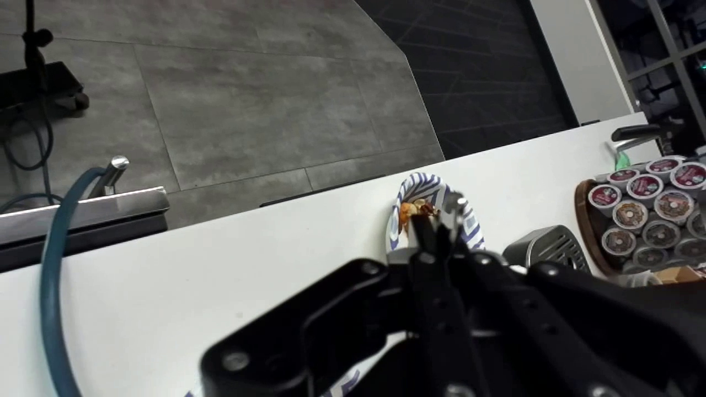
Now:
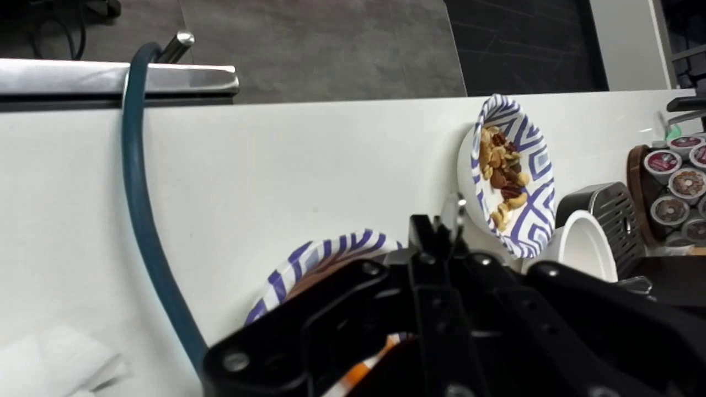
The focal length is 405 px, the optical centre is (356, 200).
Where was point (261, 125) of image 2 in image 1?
[180, 247]
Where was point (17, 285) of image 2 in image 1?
out of view
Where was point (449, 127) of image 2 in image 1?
[376, 207]
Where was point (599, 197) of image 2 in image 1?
[536, 245]
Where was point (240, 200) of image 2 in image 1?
[161, 322]
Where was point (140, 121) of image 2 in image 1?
[58, 273]
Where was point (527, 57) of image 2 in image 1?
[490, 92]
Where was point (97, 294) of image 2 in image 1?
out of view
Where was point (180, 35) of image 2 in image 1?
[114, 161]
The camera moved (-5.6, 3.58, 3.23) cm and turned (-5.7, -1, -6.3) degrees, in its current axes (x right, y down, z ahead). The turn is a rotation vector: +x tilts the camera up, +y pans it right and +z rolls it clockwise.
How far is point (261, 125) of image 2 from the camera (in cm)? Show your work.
In image 1: (180, 247)
Lens distortion: small
Without the rotation = (180, 247) rotated by (5.7, 1, 6.3) degrees = (187, 187)
Shift in x = 187 − 261 = -74 px
Pixels from centre = 187 − 356 = -169 px
Depth = (focal length × move right − pixels from centre × move ahead) ÷ shift = (405 × (-5.6) − (-169) × 3.23) ÷ (-74) = (-2268 − (-545.87)) ÷ (-74) = -1722.13 ÷ (-74) = 23.3 cm
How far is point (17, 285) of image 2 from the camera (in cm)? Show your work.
In image 1: out of view, so can't triangulate
Depth ≈ 15.2 cm
